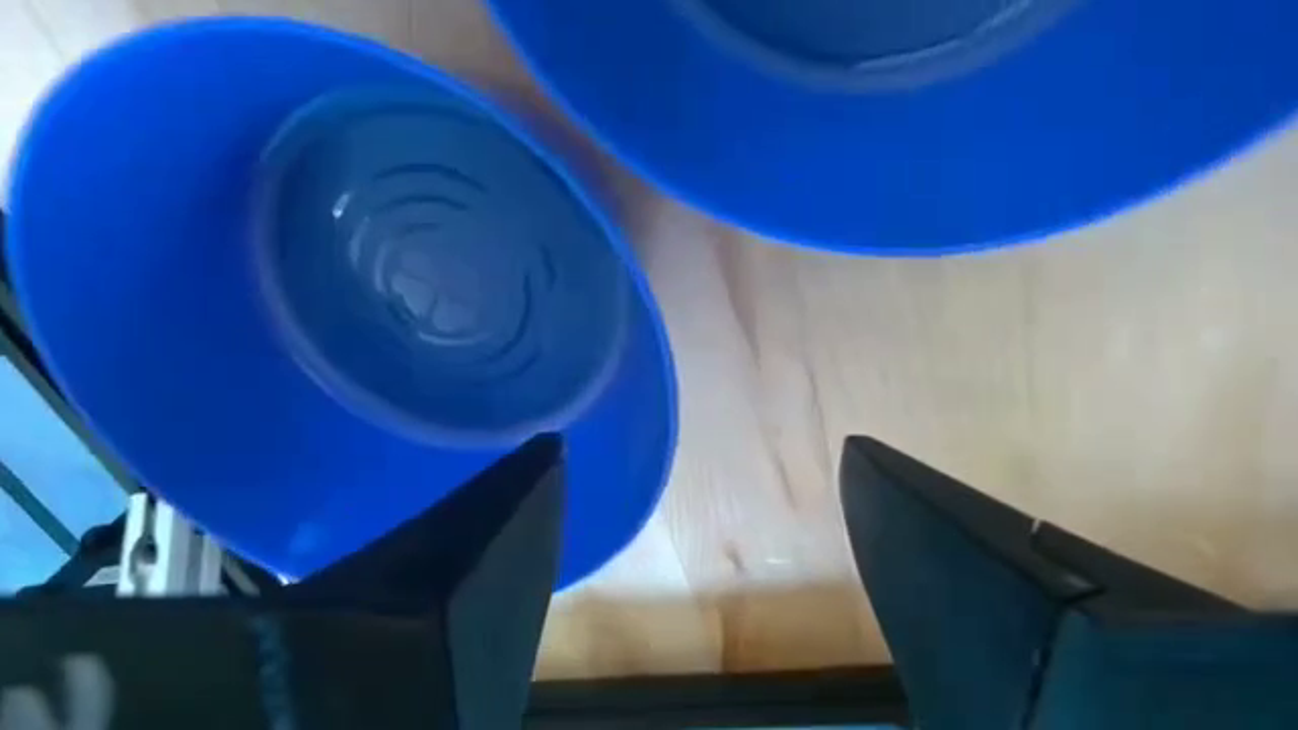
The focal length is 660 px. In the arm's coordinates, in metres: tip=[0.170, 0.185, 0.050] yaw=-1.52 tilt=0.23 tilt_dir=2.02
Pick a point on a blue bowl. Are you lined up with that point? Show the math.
Blue bowl: at (136, 199)
Spot straight below the gripper: (736, 357)
Error right in the image ~ -0.109 m
Error up in the image ~ 0.038 m
Image right, in the arm's axes = (cos(yaw), sin(yaw)) = (cos(-1.52), sin(-1.52)) = (0.051, -0.999)
Image up, in the arm's axes = (-sin(yaw), cos(yaw)) = (0.999, 0.051)
Move = error right * image right + error up * image up = -0.109 * (0.051, -0.999) + 0.038 * (0.999, 0.051) = (0.032, 0.111) m
Goal = tip + move = (0.170, 0.185) + (0.032, 0.111) = (0.202, 0.296) m
Length of the move = sqrt(0.032**2 + 0.111**2) = 0.116 m
Lined up (within 0.02 m)? 0.116 >= 0.02, so no
